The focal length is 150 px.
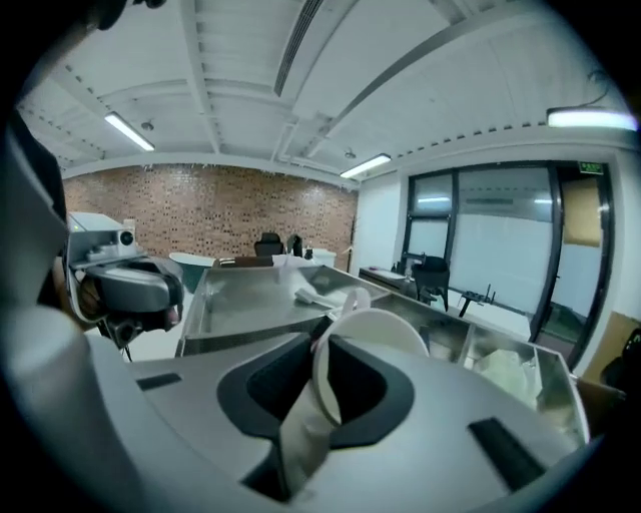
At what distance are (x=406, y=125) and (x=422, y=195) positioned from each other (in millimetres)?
1362

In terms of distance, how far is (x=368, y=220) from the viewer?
3376mm

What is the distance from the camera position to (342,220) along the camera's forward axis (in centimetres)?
375.8

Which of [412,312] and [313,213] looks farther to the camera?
[313,213]

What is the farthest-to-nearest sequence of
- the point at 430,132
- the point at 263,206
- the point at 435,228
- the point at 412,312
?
the point at 263,206 > the point at 435,228 > the point at 430,132 > the point at 412,312

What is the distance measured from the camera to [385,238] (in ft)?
9.59

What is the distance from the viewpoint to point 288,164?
290.1cm

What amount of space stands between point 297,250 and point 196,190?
2.43 meters

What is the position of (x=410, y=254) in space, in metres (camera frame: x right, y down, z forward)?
(1.733, -0.003, 2.651)

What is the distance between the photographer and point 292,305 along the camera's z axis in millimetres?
462

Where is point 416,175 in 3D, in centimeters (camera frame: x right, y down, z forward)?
(190.3, -157.2, 249.2)

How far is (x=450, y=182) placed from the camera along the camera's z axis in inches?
76.79

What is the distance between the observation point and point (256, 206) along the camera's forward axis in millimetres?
2953

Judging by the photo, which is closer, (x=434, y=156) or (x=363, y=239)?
(x=434, y=156)

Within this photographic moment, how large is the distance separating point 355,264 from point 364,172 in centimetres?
222.1

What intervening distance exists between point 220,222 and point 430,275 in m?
3.64

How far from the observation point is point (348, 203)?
3.72 metres

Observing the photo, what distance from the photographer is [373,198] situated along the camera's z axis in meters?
3.20

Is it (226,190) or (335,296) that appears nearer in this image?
(335,296)

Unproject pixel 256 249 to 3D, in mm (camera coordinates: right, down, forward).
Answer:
(-1019, -84, 2331)

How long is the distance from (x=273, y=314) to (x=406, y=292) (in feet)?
5.53

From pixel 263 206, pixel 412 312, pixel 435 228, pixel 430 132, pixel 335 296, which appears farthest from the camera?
pixel 263 206

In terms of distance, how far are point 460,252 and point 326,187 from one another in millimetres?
3033
